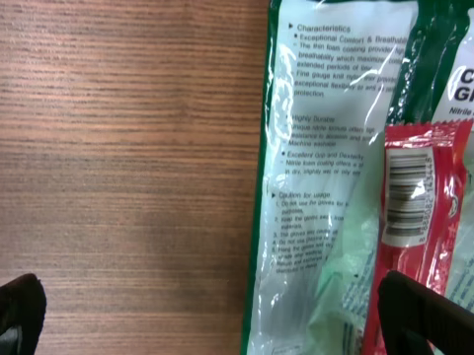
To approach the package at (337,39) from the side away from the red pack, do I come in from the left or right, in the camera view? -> Left.
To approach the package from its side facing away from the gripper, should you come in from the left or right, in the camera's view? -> Right.
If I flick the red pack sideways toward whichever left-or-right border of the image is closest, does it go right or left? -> Right.
